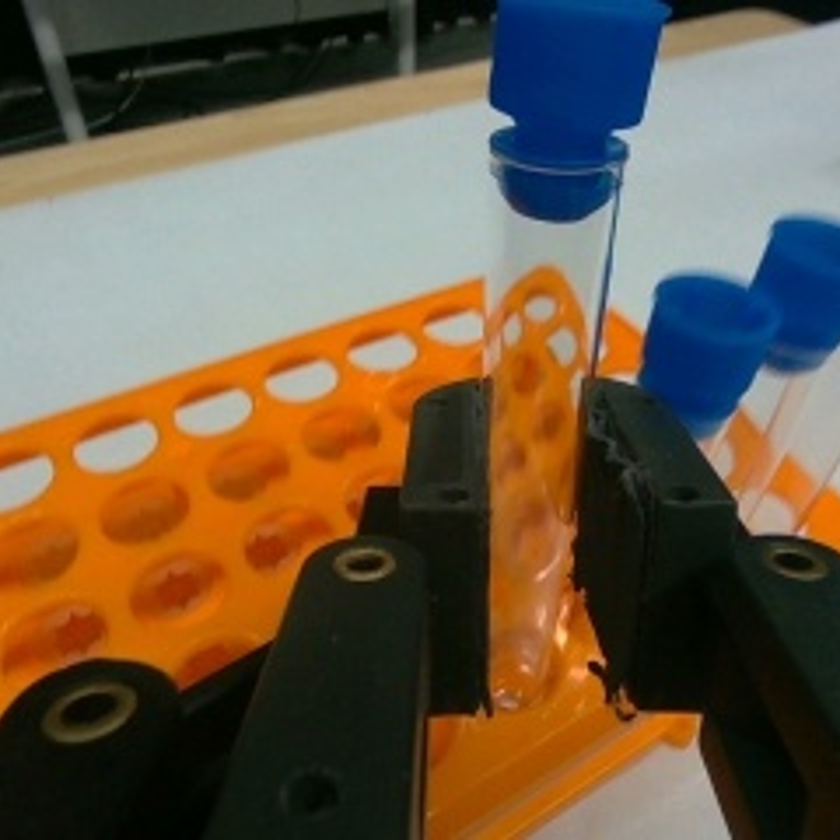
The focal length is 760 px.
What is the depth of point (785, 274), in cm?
10.6
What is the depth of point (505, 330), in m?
0.075
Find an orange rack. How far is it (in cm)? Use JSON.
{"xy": [103, 533], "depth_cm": 15.3}
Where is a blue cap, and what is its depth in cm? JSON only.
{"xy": [712, 323], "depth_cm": 9.6}
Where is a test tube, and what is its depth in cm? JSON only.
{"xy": [572, 43], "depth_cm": 5.7}
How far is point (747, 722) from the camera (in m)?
0.069
